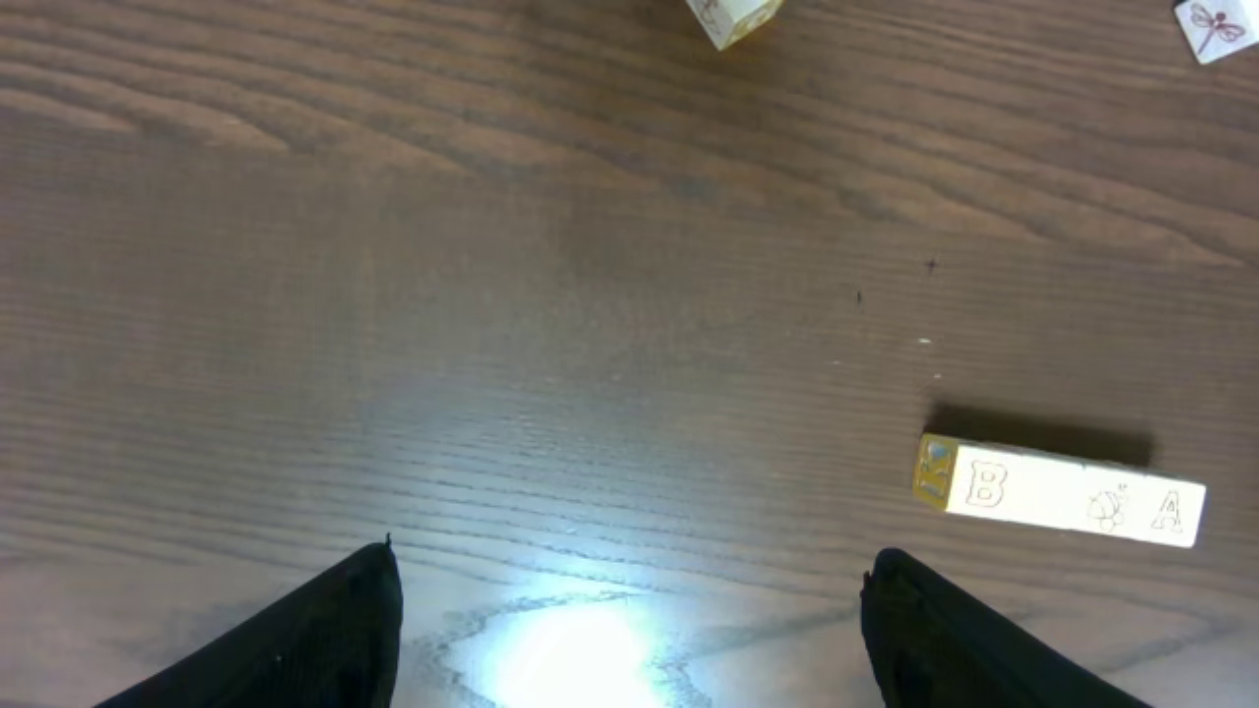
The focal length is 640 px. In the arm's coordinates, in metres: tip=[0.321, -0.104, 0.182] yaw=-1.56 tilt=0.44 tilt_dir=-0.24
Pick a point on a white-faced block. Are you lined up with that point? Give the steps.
White-faced block: at (1212, 36)
Going straight down, the gripper lands at: (582, 416)
Offset right in the picture ≈ 0.285 m
Offset up in the picture ≈ 0.176 m
Picture right, in the arm's axes = (cos(yaw), sin(yaw)) = (cos(-1.56), sin(-1.56)) = (0.011, -1.000)
Picture up, in the arm's axes = (-sin(yaw), cos(yaw)) = (1.000, 0.011)
Move = offset right × picture right + offset up × picture up = 0.285 × (0.011, -1.000) + 0.176 × (1.000, 0.011) = (0.179, -0.283) m
Target = tip + move = (0.321, -0.104) + (0.179, -0.283) = (0.500, -0.387) m
Length of the move = √(0.179² + (-0.283)²) = 0.335 m
Lined up (within 0.02 m)? 0.335 ≥ 0.02, so no
